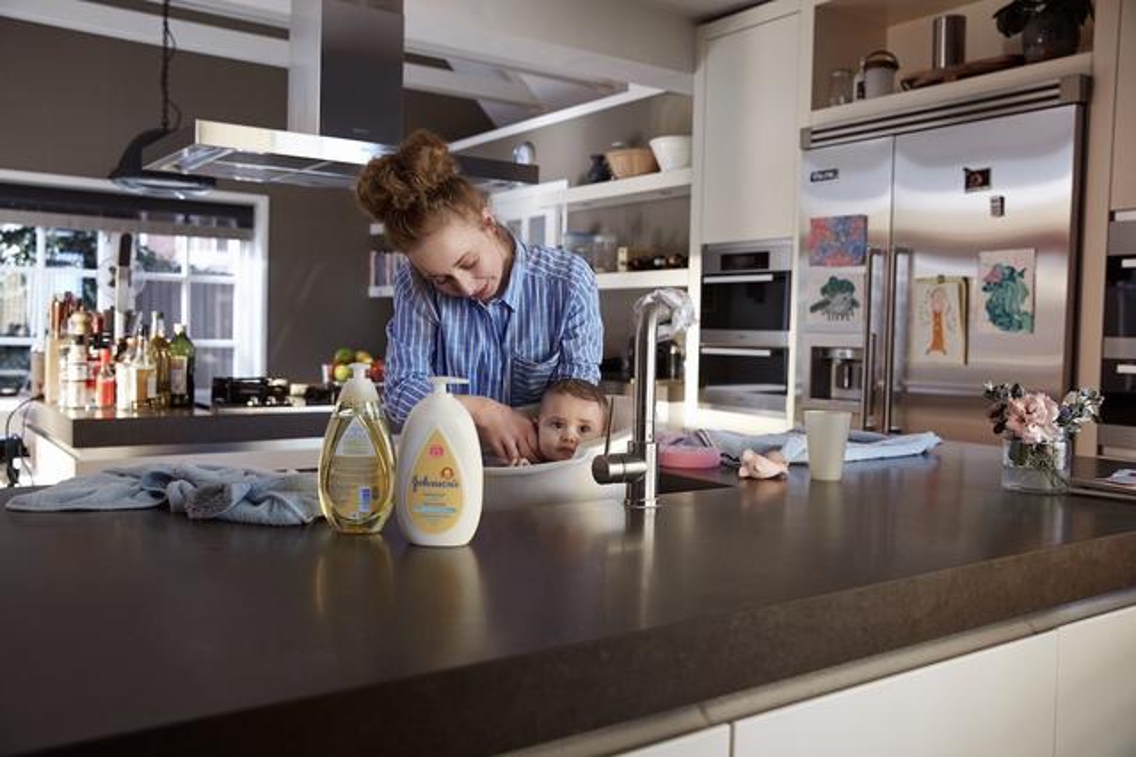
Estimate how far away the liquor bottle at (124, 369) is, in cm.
371.3
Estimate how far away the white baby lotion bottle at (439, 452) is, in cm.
119.2
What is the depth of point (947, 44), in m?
3.955
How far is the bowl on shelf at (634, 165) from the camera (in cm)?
535.5
